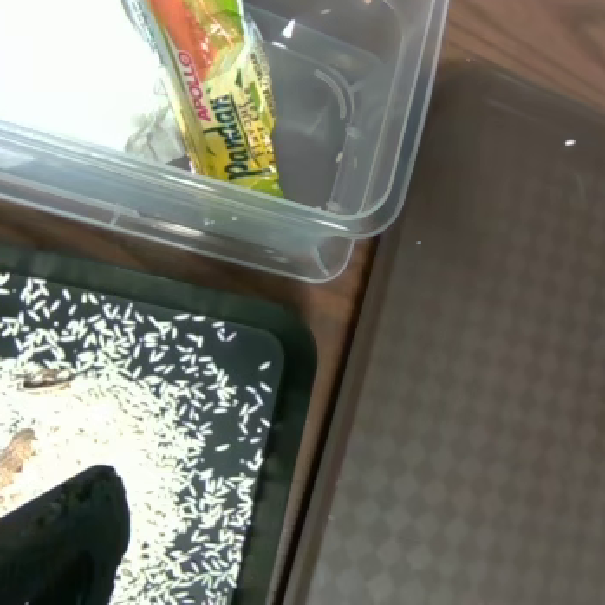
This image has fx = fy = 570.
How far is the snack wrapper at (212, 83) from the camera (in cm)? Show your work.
True size: about 4.9 cm
Endpoints: (172, 100), (266, 61)
Apparent size = sqrt((266 - 172)^2 + (100 - 61)^2) = 102 px
Distance from the camera = focal length * true size / apparent size = 570 * 4.9 / 102 = 27.4 cm
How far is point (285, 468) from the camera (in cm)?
28.9
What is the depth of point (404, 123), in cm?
22.1
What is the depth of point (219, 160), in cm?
28.3
